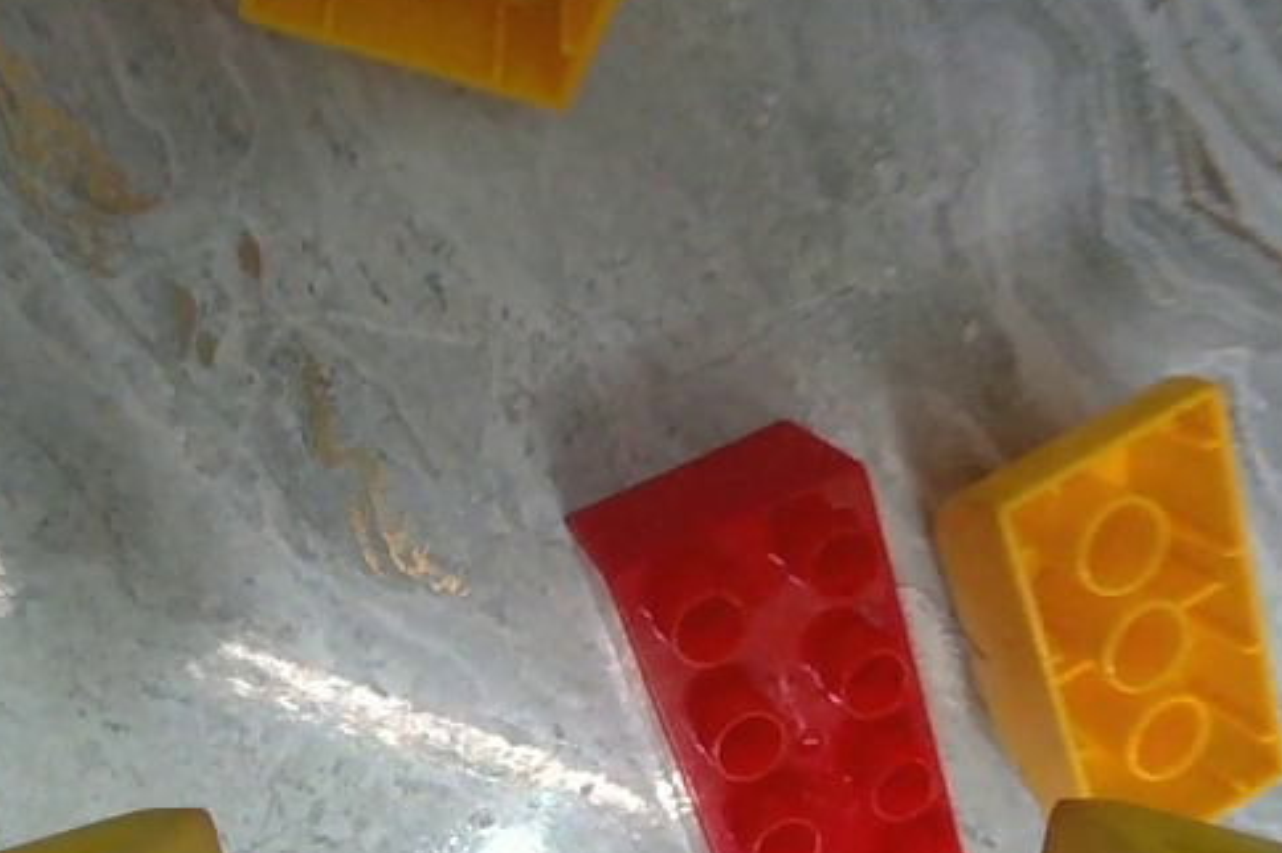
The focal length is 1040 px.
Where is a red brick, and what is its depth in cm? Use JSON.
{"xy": [769, 698], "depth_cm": 12.0}
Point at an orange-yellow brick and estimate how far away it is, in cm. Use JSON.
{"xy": [1113, 602], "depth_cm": 13.0}
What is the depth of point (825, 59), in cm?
11.9
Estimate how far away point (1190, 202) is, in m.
0.14
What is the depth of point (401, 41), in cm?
9.7
